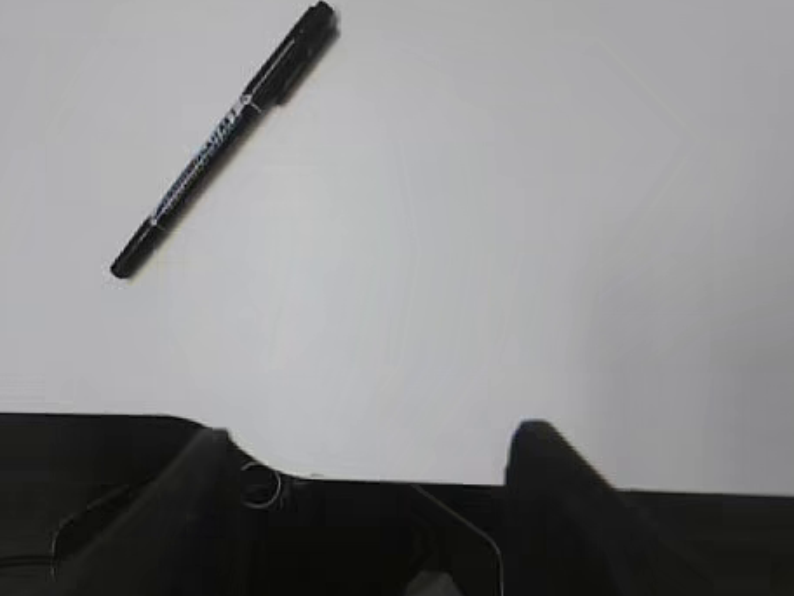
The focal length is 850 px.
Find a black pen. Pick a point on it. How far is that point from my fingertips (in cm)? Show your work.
Where the fingertips would meet: at (374, 491), depth: about 12.1 cm
Black pen: at (312, 32), depth: about 33.7 cm
Ahead = object depth - fingertip depth = 33.7 - 12.1 = 21.6 cm
Right of the fingertips: about -2.7 cm
Down from the fingertips: about -13.5 cm
Total distance = sqrt(ahead^2 + right^2 + down^2) = sqrt(21.6^2 + (-2.7)^2 + (-13.5)^2) = 25.6 cm
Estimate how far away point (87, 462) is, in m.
0.36
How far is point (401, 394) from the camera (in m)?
0.33
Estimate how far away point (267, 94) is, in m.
0.34
